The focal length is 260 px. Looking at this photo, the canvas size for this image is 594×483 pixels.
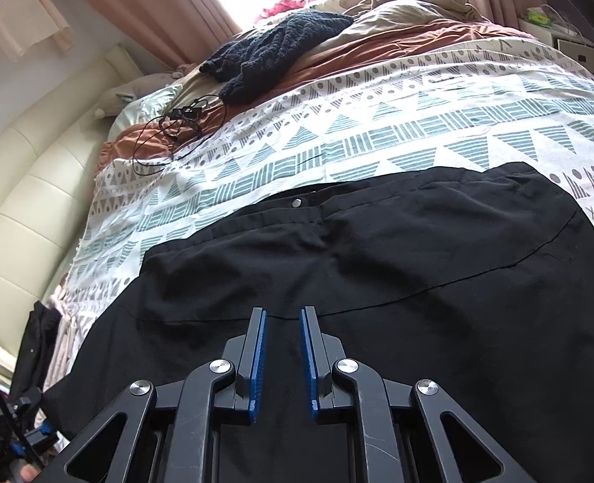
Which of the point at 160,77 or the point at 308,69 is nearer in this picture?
the point at 308,69

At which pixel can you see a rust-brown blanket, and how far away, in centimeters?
(387, 49), 53.1 centimeters

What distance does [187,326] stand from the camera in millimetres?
238

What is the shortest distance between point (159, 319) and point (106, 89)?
4.951 ft

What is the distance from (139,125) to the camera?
0.762 m

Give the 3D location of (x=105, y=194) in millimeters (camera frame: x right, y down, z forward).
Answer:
(-634, -164, 701)

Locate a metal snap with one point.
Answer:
[298,201]

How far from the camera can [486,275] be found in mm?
145

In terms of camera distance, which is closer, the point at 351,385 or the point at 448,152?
the point at 351,385

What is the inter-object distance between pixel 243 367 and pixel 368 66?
0.622 m

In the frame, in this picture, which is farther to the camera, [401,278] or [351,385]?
[401,278]

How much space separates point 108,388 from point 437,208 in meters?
0.370

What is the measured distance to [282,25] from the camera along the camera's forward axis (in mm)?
680

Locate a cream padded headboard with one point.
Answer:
(14, 194)

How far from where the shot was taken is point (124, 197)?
696 mm

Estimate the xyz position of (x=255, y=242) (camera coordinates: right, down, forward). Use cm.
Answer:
(-4.2, 0.1, 26.3)

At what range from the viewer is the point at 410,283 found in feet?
0.573

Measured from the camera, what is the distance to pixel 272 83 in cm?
63.4

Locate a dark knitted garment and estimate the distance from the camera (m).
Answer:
(280, 44), 0.617 m

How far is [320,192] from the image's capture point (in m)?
0.288

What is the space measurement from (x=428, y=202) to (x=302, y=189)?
144 millimetres
